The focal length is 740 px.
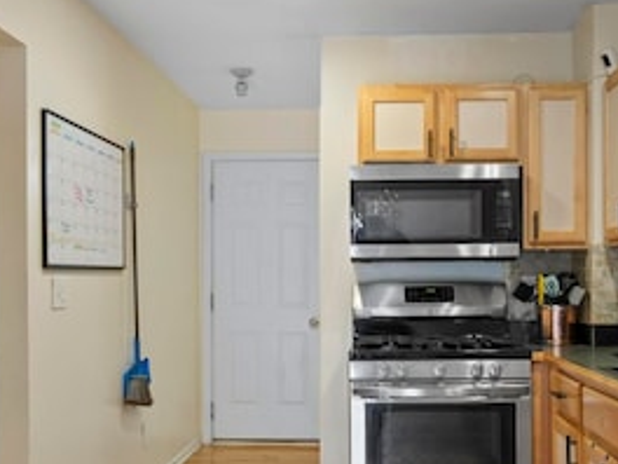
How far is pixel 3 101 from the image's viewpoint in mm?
2700

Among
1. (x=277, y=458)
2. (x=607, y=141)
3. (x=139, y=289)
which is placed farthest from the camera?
(x=277, y=458)

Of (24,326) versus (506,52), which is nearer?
(24,326)

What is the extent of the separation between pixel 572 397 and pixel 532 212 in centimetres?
99

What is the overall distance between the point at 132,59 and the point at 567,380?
2618mm

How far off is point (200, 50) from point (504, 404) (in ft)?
7.64

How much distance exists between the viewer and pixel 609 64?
10.4 feet

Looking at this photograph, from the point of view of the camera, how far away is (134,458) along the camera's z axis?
3714mm

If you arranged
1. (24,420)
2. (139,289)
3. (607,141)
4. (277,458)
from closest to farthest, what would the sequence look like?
(24,420) → (607,141) → (139,289) → (277,458)

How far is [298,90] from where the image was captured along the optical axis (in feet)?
15.3

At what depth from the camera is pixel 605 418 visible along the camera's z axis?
214cm

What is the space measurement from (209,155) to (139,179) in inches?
49.4

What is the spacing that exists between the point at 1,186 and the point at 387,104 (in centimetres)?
164

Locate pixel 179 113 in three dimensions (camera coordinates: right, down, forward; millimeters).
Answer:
(-800, -725, 4713)

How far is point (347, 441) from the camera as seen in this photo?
11.6 ft

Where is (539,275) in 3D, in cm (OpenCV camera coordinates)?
(108, 21, 341)

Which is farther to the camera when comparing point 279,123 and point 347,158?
point 279,123

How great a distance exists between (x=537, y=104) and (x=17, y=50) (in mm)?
2121

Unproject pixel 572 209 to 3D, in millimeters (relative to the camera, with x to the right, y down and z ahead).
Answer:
(1168, -94, 3243)

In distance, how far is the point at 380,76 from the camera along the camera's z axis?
142 inches

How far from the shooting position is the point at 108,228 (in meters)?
3.45

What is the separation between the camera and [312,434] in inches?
197

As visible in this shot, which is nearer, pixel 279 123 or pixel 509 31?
pixel 509 31
